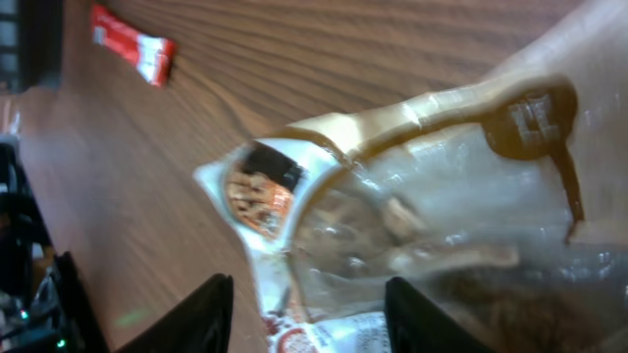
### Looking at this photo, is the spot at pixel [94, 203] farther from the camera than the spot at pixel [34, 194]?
No.

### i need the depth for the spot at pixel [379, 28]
Approx. 12.3 cm.

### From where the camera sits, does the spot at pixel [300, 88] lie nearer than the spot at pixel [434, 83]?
No.

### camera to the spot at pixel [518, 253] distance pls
Approx. 9.8 cm.

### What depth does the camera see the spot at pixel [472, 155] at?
Approx. 10.4 cm.

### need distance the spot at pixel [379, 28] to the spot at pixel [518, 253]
Approx. 9.3 cm.

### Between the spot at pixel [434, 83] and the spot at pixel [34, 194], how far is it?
Approx. 78.3 cm.

